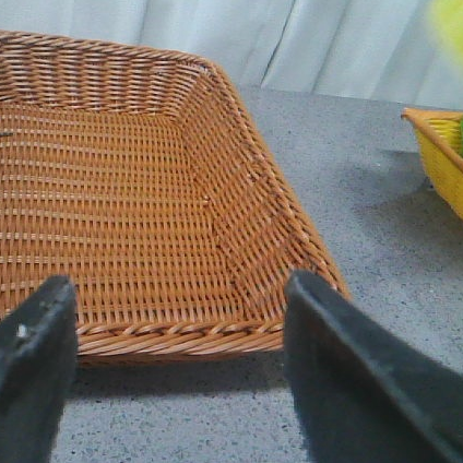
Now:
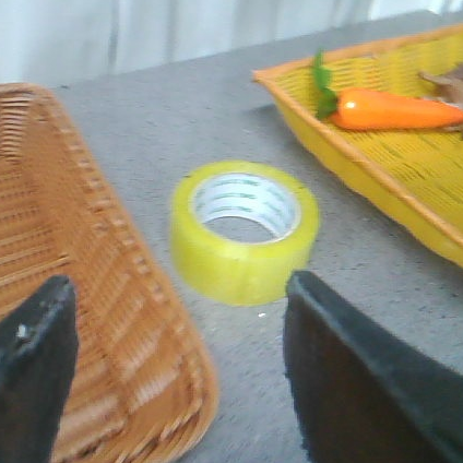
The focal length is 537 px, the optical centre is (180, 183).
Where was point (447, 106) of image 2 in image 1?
out of view
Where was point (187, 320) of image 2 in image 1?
[329, 260]
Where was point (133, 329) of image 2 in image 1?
[267, 262]
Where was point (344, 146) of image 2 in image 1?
out of view
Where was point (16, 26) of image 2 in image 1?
[202, 17]
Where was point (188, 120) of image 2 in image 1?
[324, 140]
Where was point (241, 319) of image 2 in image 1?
hidden
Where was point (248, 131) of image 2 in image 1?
[380, 165]
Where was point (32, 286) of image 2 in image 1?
[174, 212]
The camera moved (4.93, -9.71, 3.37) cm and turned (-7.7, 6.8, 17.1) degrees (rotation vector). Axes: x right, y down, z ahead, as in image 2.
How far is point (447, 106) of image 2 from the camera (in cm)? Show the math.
Same point in image 1: out of view, so can't triangulate
Estimated depth: about 54.3 cm
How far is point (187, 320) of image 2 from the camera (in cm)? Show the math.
Same point in image 1: (329, 260)
Lens distortion: small
Without the rotation = (329, 260) rotated by (7.7, -6.8, -17.1) degrees = (267, 151)
Parallax in y = 151 - 320 = -169 px
Pixels from centre = 151 - 183 = -32 px
Depth = (focal length * move down - pixels from centre * move ahead) / parallax = (537 * (-9.71) - (-32) * 3.37) / (-169) = (-5214.27 - (-107.84)) / (-169) = -5106.43 / (-169) = 30.2 cm
